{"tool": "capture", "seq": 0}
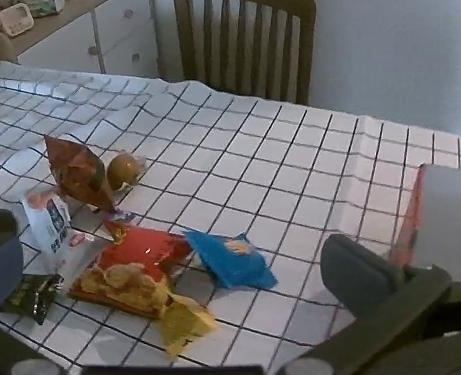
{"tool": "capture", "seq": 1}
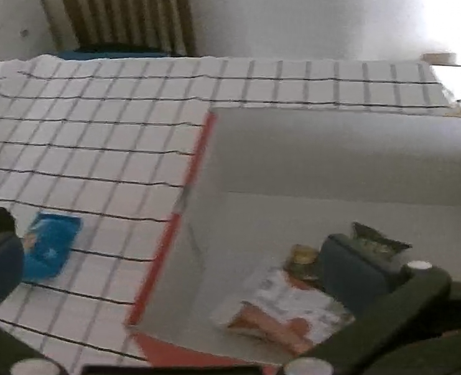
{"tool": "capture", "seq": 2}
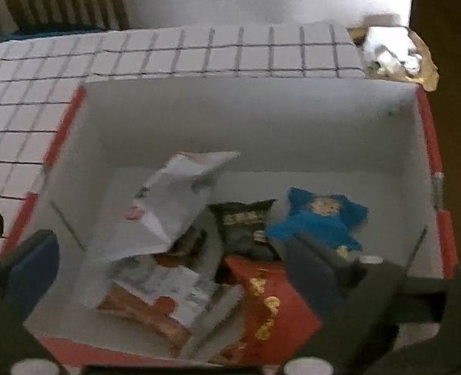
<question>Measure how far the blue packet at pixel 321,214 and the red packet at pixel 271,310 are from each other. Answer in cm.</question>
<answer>Roughly 8.9 cm.</answer>
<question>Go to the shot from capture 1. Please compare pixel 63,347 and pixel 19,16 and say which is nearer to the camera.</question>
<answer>Pixel 63,347.</answer>
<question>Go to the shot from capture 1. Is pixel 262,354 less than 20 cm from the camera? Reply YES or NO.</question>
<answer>NO.</answer>
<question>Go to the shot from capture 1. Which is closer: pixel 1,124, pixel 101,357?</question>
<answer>Pixel 101,357.</answer>
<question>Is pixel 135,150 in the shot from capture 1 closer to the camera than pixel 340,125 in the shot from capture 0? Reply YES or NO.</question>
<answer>YES.</answer>
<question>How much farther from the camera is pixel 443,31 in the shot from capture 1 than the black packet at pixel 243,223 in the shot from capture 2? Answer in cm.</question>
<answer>83.2 cm.</answer>
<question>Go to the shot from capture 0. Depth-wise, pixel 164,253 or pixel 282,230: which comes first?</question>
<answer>Pixel 164,253.</answer>
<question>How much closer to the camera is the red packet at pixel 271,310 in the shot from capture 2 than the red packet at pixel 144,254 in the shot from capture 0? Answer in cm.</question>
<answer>12.7 cm.</answer>
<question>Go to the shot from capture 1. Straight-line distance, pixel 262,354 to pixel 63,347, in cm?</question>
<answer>Roughly 17.4 cm.</answer>
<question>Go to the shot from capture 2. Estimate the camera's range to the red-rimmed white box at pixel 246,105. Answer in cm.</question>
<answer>Roughly 36.9 cm.</answer>
